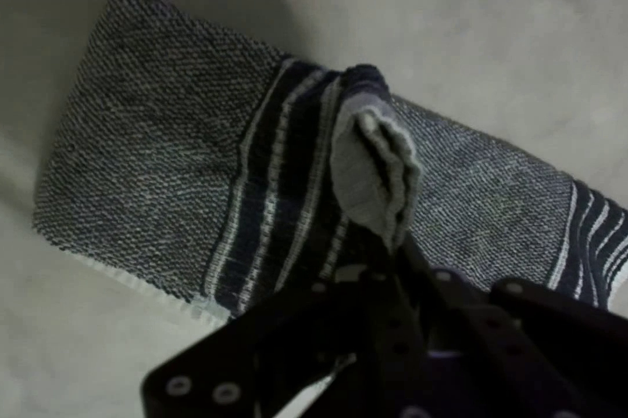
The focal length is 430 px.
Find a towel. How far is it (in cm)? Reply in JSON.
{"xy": [234, 148], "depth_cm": 27.1}
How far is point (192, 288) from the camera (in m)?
0.28
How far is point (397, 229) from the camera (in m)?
0.16
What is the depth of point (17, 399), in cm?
28.6
